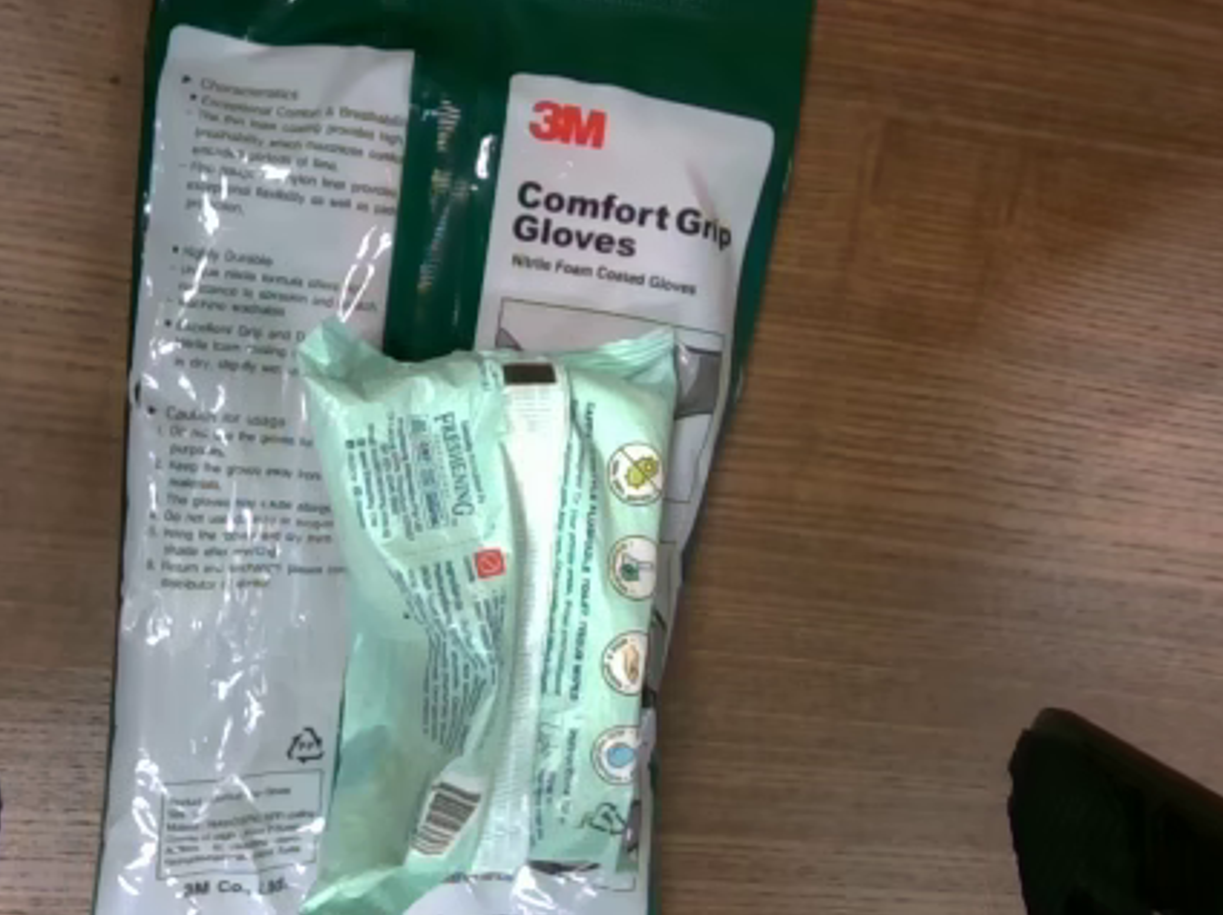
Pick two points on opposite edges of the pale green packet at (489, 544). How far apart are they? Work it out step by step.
Real size: about 11.0 cm
Endpoints: (489, 352), (489, 873)
Size in pixels = 873 - 352 = 521 px
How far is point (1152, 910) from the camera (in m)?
0.07
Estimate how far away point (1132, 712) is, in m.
0.25
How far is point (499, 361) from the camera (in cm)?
18.4
